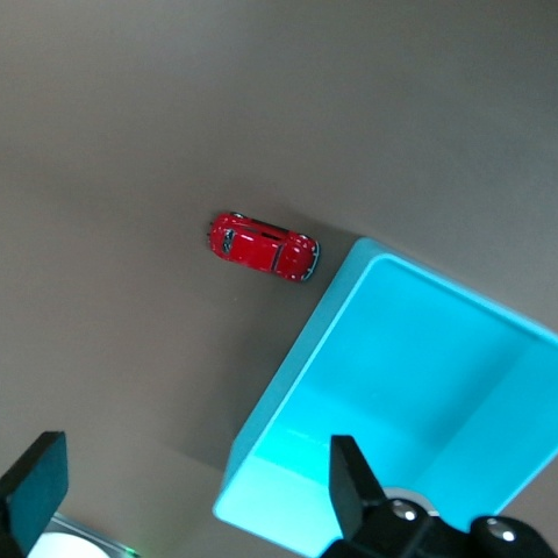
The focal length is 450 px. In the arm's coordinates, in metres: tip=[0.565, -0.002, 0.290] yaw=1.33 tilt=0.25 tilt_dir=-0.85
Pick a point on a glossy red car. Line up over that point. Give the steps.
Glossy red car: pixel (264, 247)
Spot straight below the gripper: (255, 264)
Offset right in the image ≈ 0.007 m
Offset up in the image ≈ 0.015 m
Image right, in the arm's axes = (cos(yaw), sin(yaw)) = (cos(1.33), sin(1.33)) = (0.238, 0.971)
Image up, in the arm's axes = (-sin(yaw), cos(yaw)) = (-0.971, 0.238)
Move = offset right × image right + offset up × image up = 0.007 × (0.238, 0.971) + 0.015 × (-0.971, 0.238) = (-0.013, 0.010) m
Target = tip + move = (0.565, -0.002) + (-0.013, 0.010) = (0.552, 0.008) m
Distance to move = √((-0.013)² + 0.010²) = 0.016 m
Lined up before the move (within 0.02 m)? 0.016 < 0.02, so yes
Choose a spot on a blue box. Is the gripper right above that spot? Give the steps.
Blue box: pixel (457, 395)
Spot straight below the gripper: (255, 264)
Offset right in the image ≈ 0.202 m
Offset up in the image ≈ -0.147 m
Image right, in the arm's axes = (cos(yaw), sin(yaw)) = (cos(1.33), sin(1.33)) = (0.238, 0.971)
Image up, in the arm's axes = (-sin(yaw), cos(yaw)) = (-0.971, 0.238)
Move = offset right × image right + offset up × image up = 0.202 × (0.238, 0.971) + (-0.147) × (-0.971, 0.238) = (0.191, 0.161) m
Target = tip + move = (0.565, -0.002) + (0.191, 0.161) = (0.756, 0.159) m
Distance to move = √(0.191² + 0.161²) = 0.250 m
Lined up (within 0.02 m)? 0.250 ≥ 0.02, so no
